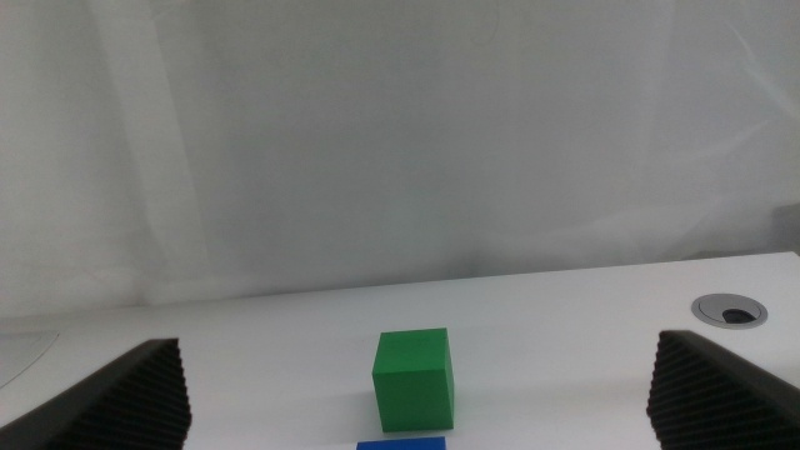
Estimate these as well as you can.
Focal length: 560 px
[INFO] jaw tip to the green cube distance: 25.9 centimeters.
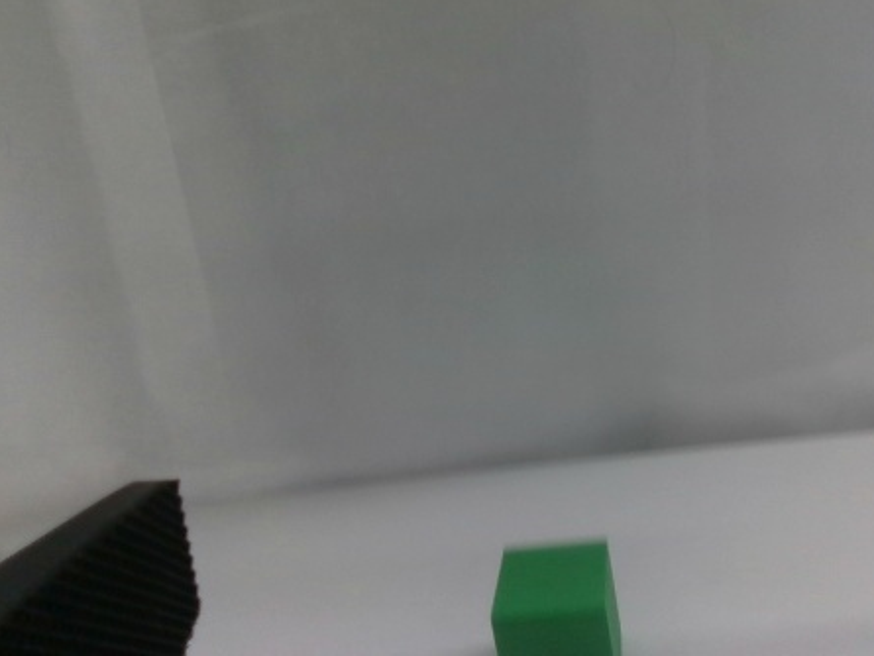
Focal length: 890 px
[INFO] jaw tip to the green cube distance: 26.8 centimeters.
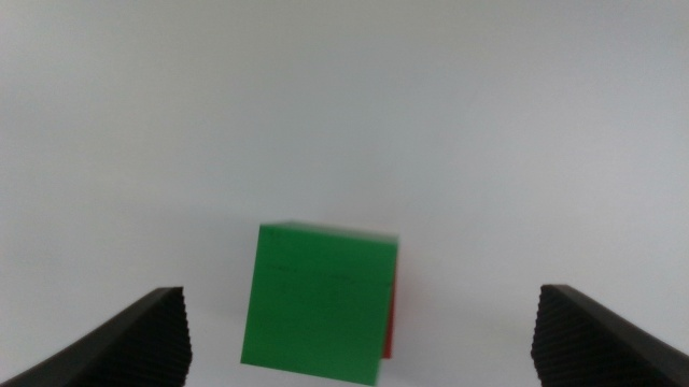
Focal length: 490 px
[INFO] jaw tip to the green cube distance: 4.6 centimeters.
